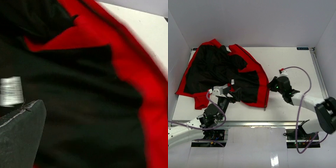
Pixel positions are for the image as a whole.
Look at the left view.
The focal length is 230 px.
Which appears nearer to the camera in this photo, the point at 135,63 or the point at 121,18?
the point at 135,63

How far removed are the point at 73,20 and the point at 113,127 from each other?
0.190 metres

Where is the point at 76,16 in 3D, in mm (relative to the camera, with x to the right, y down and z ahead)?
(-12, -117, 404)

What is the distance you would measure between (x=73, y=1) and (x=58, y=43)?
10.6cm

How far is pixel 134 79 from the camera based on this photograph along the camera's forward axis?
1.292ft

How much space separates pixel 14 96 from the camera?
29.9 cm

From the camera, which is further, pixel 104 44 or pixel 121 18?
pixel 121 18

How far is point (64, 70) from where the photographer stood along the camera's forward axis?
1.086ft

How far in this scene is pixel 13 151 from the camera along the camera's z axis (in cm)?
11.1

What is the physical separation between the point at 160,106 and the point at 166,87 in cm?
4.2

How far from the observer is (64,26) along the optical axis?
0.379 m

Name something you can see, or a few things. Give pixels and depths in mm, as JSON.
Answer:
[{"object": "red hem", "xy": [156, 114], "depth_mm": 353}]

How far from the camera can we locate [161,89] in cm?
38.6

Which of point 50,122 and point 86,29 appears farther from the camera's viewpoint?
point 86,29

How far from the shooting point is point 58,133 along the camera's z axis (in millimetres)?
296

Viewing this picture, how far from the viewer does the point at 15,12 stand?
0.389 metres

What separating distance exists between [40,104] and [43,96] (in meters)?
0.164

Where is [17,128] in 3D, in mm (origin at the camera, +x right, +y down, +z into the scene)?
(-31, 21, 115)
